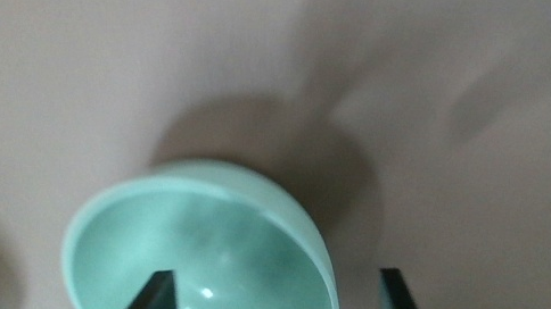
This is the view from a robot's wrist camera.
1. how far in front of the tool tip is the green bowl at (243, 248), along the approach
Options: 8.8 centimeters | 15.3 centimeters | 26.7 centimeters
8.8 centimeters
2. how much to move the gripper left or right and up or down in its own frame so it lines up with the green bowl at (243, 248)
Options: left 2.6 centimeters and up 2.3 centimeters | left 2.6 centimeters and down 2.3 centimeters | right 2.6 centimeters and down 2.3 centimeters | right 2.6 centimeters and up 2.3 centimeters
left 2.6 centimeters and down 2.3 centimeters
